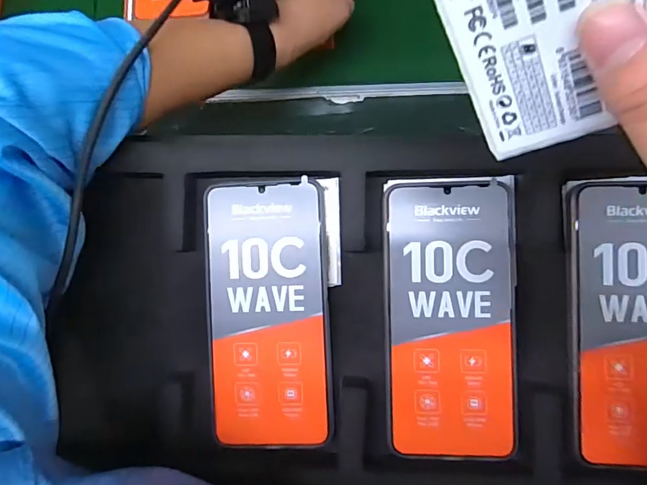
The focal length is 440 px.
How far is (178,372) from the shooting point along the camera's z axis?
0.298 meters

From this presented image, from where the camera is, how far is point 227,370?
0.935ft

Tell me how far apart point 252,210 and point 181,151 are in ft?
0.194

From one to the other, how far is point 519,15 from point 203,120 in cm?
37.8

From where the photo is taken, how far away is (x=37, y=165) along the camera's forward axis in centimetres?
21.8

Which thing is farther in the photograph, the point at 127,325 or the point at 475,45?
the point at 127,325

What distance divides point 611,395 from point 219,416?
9.56 inches

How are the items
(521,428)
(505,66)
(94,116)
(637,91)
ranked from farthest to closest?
(521,428) → (94,116) → (505,66) → (637,91)

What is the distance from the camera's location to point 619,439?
0.852ft

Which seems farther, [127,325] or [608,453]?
[127,325]

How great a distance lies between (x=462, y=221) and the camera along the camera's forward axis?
0.902 ft

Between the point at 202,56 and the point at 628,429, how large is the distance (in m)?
0.363

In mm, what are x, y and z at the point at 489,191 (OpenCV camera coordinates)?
(104, -32, 274)

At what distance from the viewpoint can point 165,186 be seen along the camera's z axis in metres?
0.284

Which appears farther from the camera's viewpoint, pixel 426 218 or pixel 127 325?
pixel 127 325

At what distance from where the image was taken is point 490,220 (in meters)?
0.274

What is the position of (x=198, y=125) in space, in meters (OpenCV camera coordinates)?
(-0.129, -0.121, 0.451)

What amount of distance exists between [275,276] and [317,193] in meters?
0.060

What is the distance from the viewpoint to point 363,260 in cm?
29.4

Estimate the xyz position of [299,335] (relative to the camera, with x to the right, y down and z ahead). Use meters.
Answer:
(-0.016, 0.060, 0.283)

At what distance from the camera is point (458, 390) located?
27.3 centimetres

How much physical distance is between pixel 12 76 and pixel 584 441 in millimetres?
369

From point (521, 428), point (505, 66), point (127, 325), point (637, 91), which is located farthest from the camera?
point (127, 325)
